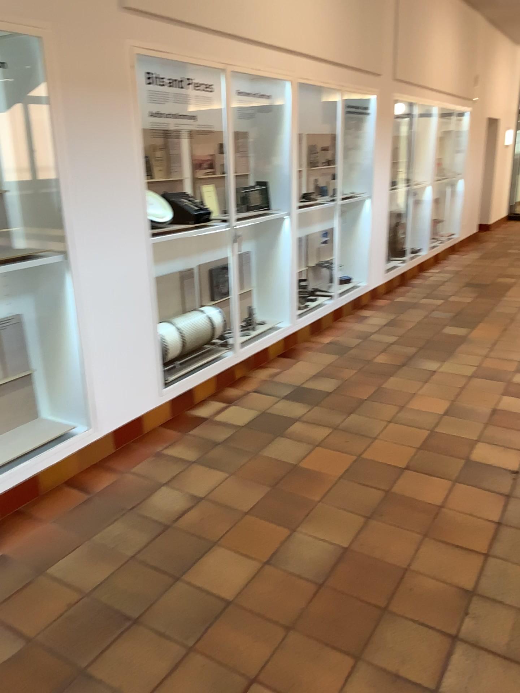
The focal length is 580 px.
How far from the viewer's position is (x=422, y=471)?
2.98 metres

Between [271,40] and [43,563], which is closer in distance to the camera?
[43,563]

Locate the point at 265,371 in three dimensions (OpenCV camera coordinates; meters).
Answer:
(0.05, 0.25, 4.43)

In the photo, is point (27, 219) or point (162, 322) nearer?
point (27, 219)

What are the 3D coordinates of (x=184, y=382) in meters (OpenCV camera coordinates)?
(-0.50, 0.29, 3.86)

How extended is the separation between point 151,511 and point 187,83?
2.90 metres

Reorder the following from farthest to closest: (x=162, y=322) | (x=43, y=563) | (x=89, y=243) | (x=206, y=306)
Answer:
(x=206, y=306)
(x=162, y=322)
(x=89, y=243)
(x=43, y=563)

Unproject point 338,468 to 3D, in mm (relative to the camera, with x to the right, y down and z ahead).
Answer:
(420, 683, 3039)

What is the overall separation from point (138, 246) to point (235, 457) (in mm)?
1318

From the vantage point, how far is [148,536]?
8.32ft

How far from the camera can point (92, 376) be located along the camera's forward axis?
3.11 m

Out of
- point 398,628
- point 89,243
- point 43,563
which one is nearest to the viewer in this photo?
point 398,628

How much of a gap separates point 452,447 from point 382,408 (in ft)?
1.95

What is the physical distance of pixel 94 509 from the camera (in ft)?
9.00

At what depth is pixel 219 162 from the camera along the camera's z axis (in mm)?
4359

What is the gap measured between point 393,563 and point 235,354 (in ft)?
7.64

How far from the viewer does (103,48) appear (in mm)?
2846

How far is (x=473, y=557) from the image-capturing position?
2338 mm

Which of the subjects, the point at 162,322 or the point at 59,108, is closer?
the point at 59,108

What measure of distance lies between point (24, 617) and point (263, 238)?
349 centimetres

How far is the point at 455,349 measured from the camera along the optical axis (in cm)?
478

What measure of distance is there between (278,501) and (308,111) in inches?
133

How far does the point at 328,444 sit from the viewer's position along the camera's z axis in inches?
130
